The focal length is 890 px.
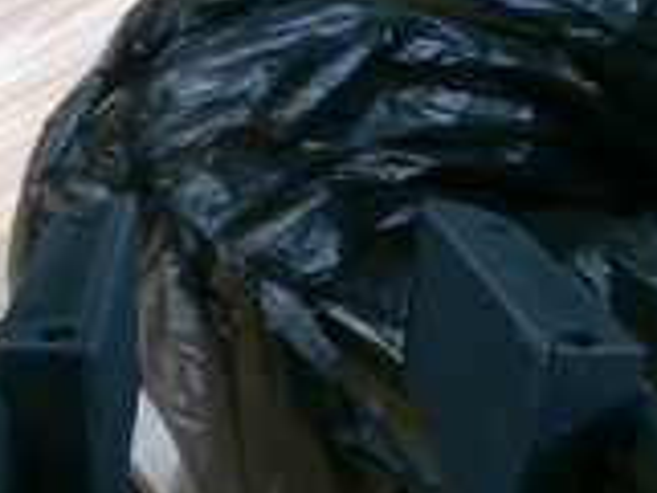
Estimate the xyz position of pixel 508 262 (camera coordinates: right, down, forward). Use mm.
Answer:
(17, 2, 92)

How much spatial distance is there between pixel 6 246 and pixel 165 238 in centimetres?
19.7

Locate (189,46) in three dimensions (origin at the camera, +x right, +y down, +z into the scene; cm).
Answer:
(-2.5, -3.6, 15.8)

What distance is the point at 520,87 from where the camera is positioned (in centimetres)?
17.7

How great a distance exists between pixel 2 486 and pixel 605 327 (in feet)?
0.170

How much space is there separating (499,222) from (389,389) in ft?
0.086

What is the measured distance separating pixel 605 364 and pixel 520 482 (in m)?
0.013

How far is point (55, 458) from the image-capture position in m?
0.073

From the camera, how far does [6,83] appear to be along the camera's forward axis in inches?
14.07

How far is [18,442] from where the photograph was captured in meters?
0.070

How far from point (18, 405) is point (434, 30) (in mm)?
120

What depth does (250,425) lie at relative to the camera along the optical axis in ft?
0.446

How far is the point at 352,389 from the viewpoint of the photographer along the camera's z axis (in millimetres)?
112

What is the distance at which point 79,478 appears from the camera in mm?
74

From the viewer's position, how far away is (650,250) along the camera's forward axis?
0.515ft

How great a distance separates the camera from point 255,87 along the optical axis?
151mm

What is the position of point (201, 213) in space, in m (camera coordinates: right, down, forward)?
(-0.020, -0.005, 0.135)
